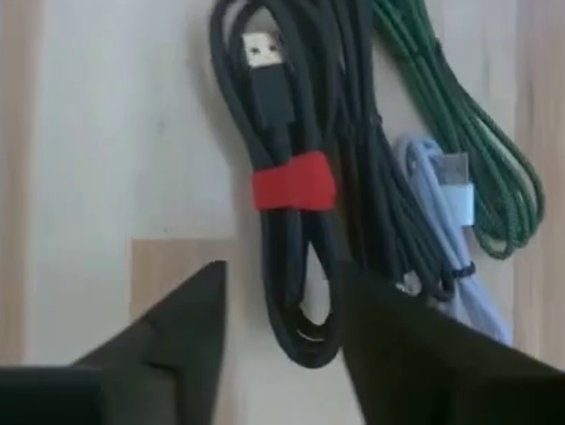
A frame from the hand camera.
Only counting the approach direction, the red strap @ (x=296, y=184) is forward of the fingertip plane by 4.6 centimeters.
Lining my fingers up with the red strap @ (x=296, y=184) takes a sideways move of 0.8 centimeters to the right.
Seen from the wrist camera, the red strap @ (x=296, y=184) sits off the gripper axis vertically, at 0.8 centimeters up.
